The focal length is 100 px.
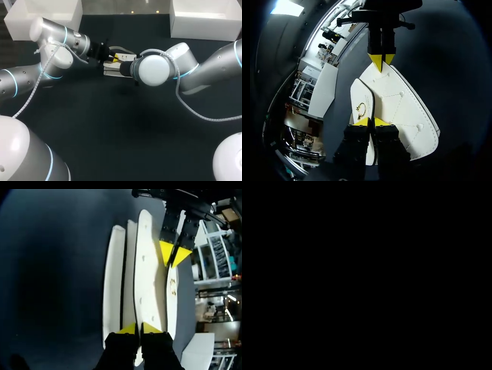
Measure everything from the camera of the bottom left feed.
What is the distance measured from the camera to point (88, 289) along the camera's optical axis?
12.3 cm

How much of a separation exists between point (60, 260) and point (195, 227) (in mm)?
176

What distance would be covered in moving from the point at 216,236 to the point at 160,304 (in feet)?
9.464

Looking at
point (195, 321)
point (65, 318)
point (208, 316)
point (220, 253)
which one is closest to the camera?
point (65, 318)

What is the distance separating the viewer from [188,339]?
359mm

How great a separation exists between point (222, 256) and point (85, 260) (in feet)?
8.974

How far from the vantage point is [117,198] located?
179 mm

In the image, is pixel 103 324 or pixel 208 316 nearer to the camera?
pixel 103 324

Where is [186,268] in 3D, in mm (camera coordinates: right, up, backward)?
(309, 56, -415)

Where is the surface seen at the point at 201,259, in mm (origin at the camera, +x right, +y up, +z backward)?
(1975, 537, -1909)

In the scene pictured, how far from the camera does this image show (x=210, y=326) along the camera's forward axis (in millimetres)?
2482

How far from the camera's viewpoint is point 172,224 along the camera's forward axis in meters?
0.109

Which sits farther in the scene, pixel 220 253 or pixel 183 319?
pixel 220 253

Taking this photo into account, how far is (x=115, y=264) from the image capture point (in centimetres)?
14.8

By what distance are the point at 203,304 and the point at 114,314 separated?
4.412 meters

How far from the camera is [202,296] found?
190.2 cm

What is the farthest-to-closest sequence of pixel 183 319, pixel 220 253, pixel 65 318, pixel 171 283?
pixel 220 253
pixel 183 319
pixel 171 283
pixel 65 318

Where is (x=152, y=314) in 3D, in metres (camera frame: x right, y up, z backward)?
(0.038, -0.044, -0.117)

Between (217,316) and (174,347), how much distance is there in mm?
4207

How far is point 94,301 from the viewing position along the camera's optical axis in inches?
4.90

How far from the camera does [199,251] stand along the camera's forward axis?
199.2 cm

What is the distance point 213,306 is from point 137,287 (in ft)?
14.578

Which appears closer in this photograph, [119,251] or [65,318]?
[65,318]
